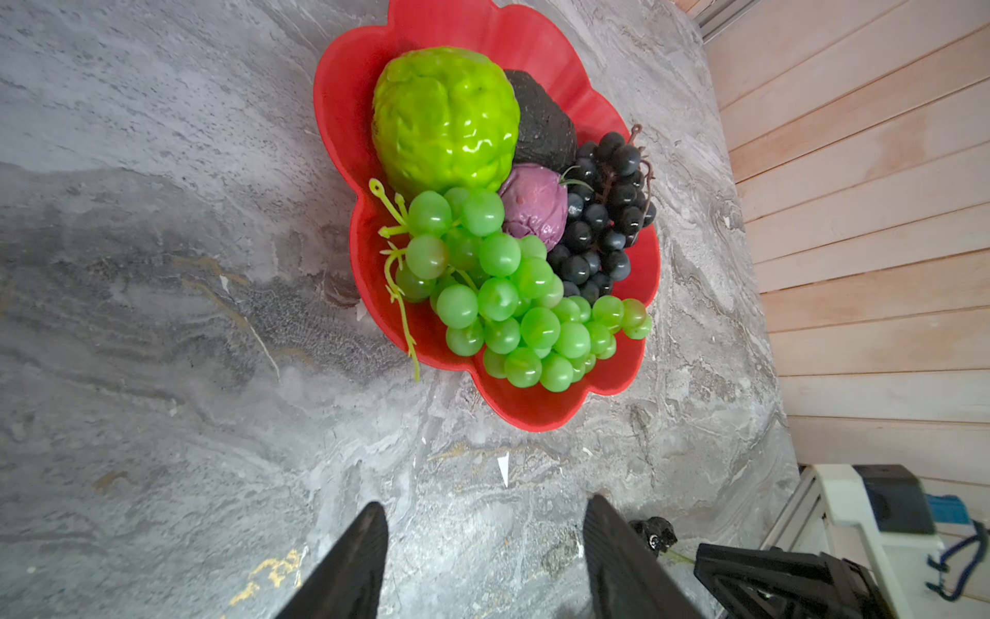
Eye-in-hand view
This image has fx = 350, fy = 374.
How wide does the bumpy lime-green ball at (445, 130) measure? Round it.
Roughly 7cm

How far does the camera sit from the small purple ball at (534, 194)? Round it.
Roughly 21cm

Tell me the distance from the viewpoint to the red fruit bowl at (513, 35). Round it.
Roughly 23cm

